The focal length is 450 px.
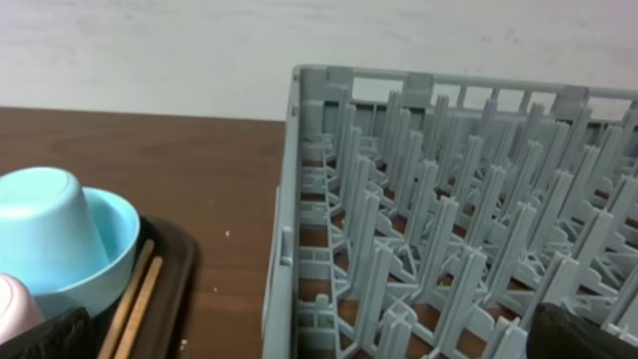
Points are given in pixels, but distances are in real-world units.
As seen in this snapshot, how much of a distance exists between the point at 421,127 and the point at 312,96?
0.419 feet

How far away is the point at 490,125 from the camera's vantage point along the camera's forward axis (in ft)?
1.519

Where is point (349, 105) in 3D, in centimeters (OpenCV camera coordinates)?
(3.5, -8.5, 51.3)

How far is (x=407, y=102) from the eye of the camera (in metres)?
0.486

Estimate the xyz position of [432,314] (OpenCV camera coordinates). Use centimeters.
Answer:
(8.1, 9.7, 32.2)

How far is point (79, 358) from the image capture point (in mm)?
86

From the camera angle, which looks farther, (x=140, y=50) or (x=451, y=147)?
(x=140, y=50)

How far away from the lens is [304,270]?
335 millimetres

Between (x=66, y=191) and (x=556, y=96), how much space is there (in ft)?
1.629

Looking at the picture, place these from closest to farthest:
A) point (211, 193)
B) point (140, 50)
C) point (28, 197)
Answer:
point (28, 197), point (211, 193), point (140, 50)

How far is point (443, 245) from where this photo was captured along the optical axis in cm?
30.9

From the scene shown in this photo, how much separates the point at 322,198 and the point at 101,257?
0.208 meters

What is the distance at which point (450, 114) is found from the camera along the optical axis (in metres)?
0.474

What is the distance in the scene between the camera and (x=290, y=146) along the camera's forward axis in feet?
1.063

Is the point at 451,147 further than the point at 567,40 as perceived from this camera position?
No

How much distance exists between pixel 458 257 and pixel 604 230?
0.341 ft

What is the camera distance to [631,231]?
1.379ft

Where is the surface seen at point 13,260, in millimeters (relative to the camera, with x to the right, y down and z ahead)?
(-180, 48, 253)

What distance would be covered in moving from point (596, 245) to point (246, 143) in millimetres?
379

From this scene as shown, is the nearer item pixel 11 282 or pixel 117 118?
pixel 11 282

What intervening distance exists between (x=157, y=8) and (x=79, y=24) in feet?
0.325

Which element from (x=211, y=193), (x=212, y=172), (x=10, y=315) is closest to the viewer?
(x=10, y=315)

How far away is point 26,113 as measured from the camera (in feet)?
1.841
